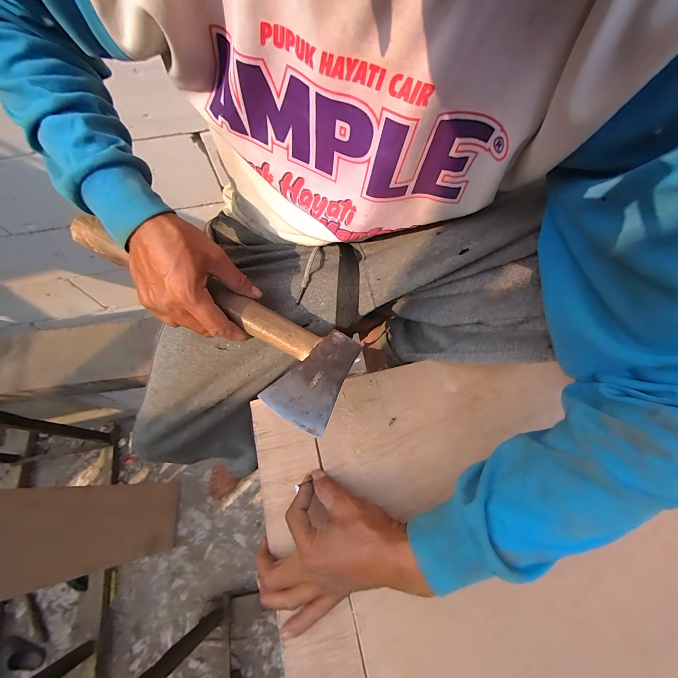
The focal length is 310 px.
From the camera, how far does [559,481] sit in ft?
0.703

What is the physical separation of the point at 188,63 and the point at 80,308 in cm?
130.9

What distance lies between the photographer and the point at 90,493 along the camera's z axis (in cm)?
182.8

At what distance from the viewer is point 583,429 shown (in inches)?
8.60

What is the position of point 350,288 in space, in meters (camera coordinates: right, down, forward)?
(0.013, -0.057, 0.345)

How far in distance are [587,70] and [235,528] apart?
252.3 centimetres

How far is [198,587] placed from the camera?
1.954 m

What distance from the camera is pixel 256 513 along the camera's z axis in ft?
6.564

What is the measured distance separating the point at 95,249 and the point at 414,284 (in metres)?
0.347

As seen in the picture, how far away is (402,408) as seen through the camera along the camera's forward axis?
15.02 inches

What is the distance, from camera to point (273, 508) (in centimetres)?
32.6

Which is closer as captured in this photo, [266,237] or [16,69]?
[16,69]

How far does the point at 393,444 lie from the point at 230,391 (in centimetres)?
21.6

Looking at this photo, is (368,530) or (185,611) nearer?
(368,530)

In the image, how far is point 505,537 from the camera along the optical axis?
0.217 metres

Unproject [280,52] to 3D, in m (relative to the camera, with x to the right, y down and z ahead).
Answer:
(-0.037, -0.180, 0.193)

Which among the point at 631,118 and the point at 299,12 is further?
the point at 299,12

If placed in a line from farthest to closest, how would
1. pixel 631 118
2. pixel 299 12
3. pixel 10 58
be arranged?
pixel 10 58 → pixel 299 12 → pixel 631 118

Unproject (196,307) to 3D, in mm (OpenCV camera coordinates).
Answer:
(-130, -29, 279)

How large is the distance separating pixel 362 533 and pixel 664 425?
0.732 ft

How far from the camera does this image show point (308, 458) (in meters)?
0.352

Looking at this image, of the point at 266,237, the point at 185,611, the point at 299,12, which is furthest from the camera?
the point at 185,611

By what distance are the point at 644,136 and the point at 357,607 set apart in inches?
15.94
